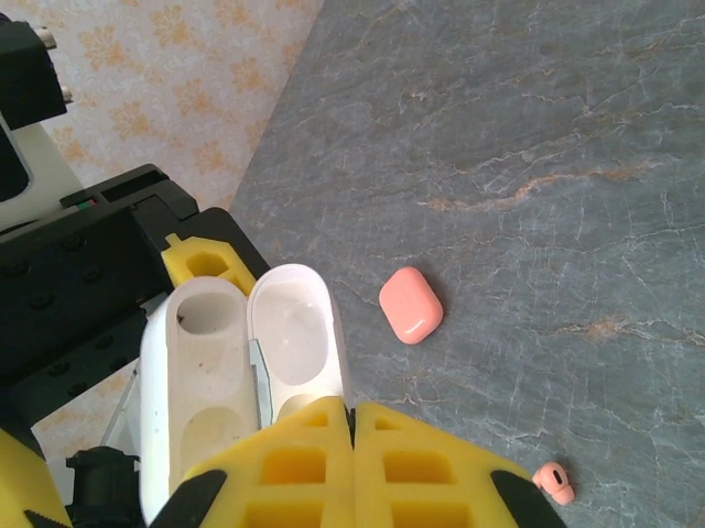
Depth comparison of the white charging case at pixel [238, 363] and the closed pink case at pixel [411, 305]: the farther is the closed pink case.
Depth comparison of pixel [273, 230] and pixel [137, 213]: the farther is pixel [273, 230].
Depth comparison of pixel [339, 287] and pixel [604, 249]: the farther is pixel [339, 287].
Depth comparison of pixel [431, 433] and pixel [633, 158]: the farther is pixel [633, 158].
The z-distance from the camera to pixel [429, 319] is 32.6 centimetres.
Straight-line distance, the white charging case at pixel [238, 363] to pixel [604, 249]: 24.6 centimetres.
